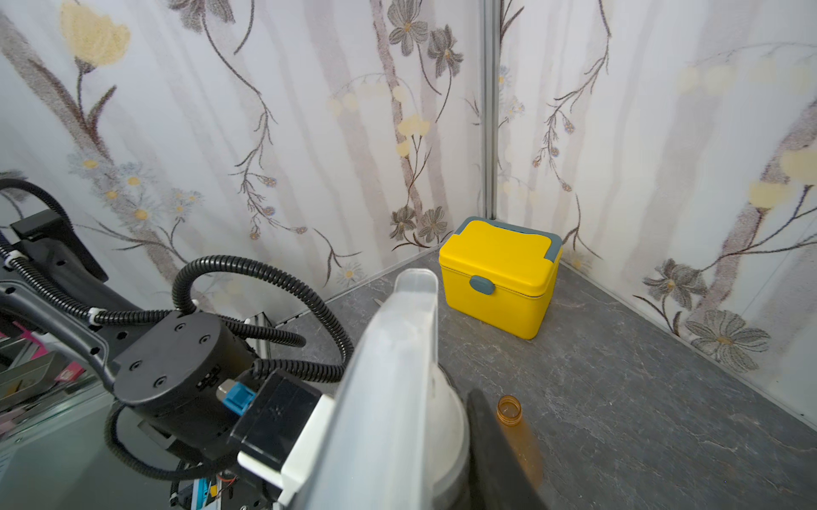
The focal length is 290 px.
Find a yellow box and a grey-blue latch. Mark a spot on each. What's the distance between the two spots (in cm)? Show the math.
Yellow box: at (498, 259), depth ≈ 54.7 cm
Grey-blue latch: at (483, 285), depth ≈ 54.4 cm
Offset across the image ≈ 5.4 cm
Depth offset = 54.7 − 54.4 = 0.3 cm
Straight-line distance = √(offset across the image² + depth offset²) = √(5.4² + 0.3²) = 5.4 cm
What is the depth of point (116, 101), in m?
0.47
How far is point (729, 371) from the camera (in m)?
0.49
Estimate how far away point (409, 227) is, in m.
0.84
